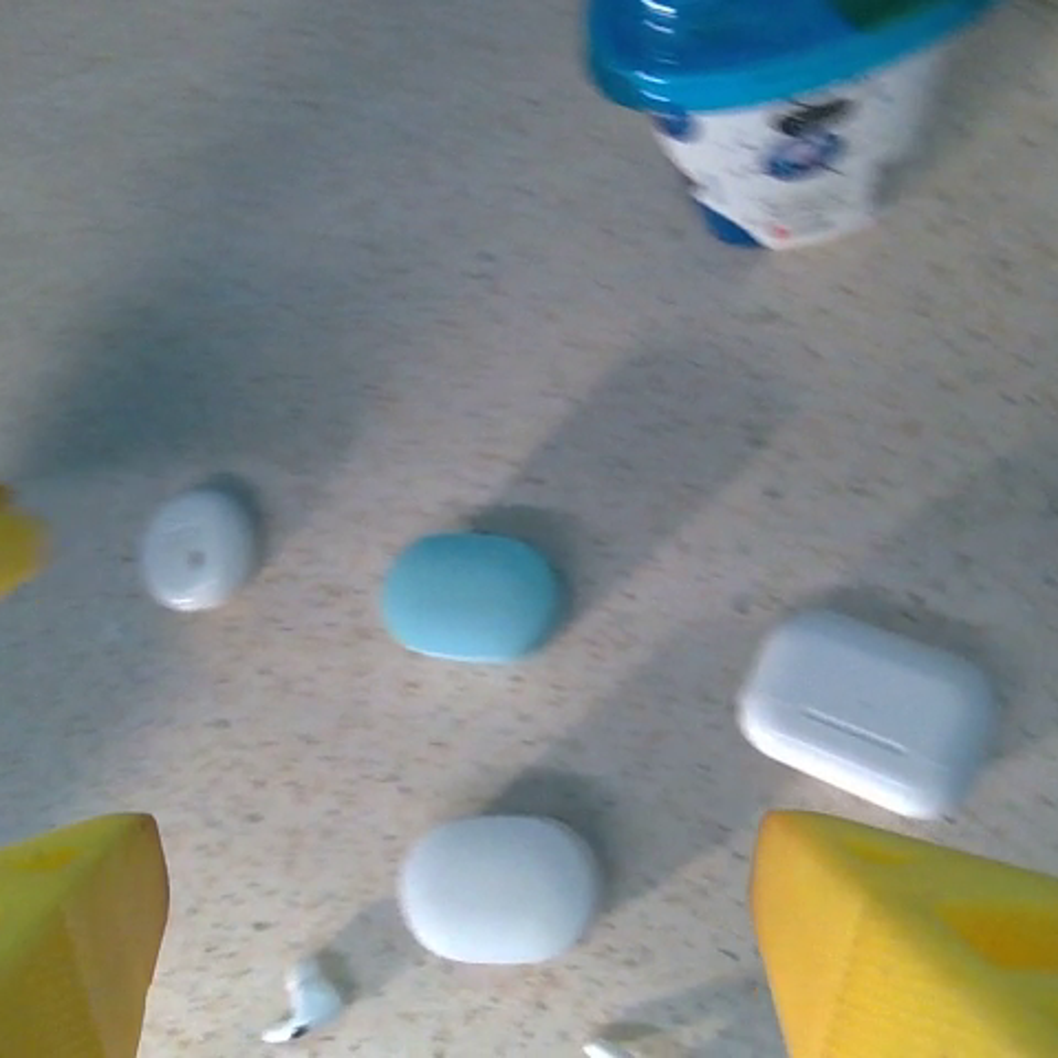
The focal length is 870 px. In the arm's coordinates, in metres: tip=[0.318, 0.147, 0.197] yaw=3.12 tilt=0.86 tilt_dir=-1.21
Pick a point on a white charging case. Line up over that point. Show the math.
White charging case: pixel (878, 715)
Spot straight below the gripper: (704, 838)
Offset right in the picture ≈ 0.050 m
Offset up in the picture ≈ 0.030 m
Picture right, in the arm's axes = (cos(yaw), sin(yaw)) = (cos(3.12), sin(3.12)) = (-1.000, 0.022)
Picture up, in the arm's axes = (-sin(yaw), cos(yaw)) = (-0.022, -1.000)
Move = offset right * picture right + offset up * picture up = 0.050 * (-1.000, 0.022) + 0.030 * (-0.022, -1.000) = (-0.051, -0.029) m
New position = tip + move = (0.318, 0.147) + (-0.051, -0.029) = (0.267, 0.118) m
Distance to move = sqrt((-0.051)^2 + (-0.029)^2) = 0.059 m
Lined up before moving (within 0.02 m)? 0.059 >= 0.02, so no
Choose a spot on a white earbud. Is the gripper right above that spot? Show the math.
White earbud: pixel (316, 1003)
Spot straight below the gripper: (704, 838)
Offset right in the picture ≈ -0.125 m
Offset up in the picture ≈ -0.051 m
Picture right, in the arm's axes = (cos(yaw), sin(yaw)) = (cos(3.12), sin(3.12)) = (-1.000, 0.022)
Picture up, in the arm's axes = (-sin(yaw), cos(yaw)) = (-0.022, -1.000)
Move = offset right * picture right + offset up * picture up = -0.125 * (-1.000, 0.022) + (-0.051) * (-0.022, -1.000) = (0.126, 0.048) m
New position = tip + move = (0.318, 0.147) + (0.126, 0.048) = (0.444, 0.195) m
Distance to move = sqrt(0.126^2 + 0.048^2) = 0.135 m
Lined up (within 0.02 m)? 0.135 >= 0.02, so no
